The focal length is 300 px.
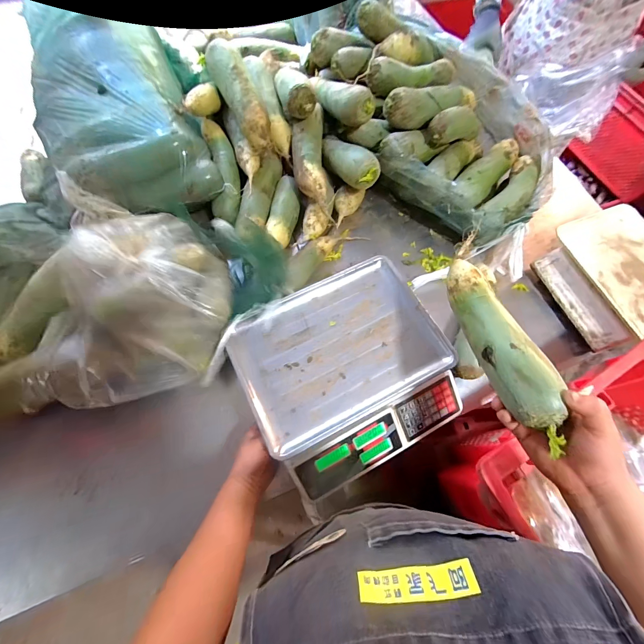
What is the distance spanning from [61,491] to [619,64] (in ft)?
4.537

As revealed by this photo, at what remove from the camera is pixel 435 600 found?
8.13 inches

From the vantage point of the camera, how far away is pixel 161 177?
0.584 meters

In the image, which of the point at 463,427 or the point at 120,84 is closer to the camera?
the point at 120,84

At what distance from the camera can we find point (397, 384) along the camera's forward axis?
1.592 feet

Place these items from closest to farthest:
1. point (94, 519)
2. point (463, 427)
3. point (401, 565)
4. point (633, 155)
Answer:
1. point (401, 565)
2. point (94, 519)
3. point (463, 427)
4. point (633, 155)

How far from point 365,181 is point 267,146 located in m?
0.216

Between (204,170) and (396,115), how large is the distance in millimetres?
415

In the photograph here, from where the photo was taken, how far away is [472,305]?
1.322 ft

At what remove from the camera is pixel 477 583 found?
0.677 feet

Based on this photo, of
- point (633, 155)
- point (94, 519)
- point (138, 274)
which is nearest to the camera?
point (138, 274)

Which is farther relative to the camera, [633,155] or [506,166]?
[633,155]

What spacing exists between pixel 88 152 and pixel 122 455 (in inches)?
21.72

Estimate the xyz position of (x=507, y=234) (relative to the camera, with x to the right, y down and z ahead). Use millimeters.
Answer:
(425, -200, 691)

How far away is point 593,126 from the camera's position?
727mm

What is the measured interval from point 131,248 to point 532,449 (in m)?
0.584

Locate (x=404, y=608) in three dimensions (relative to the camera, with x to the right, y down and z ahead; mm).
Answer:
(55, 193, 203)

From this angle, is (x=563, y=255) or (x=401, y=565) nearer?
(x=401, y=565)

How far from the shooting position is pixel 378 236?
0.744 m

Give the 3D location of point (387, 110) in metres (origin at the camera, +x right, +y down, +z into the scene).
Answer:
(0.140, -0.449, 0.640)

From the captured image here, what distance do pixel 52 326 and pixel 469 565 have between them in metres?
0.549

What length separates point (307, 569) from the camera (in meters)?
0.234

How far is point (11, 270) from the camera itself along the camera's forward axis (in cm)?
51.1
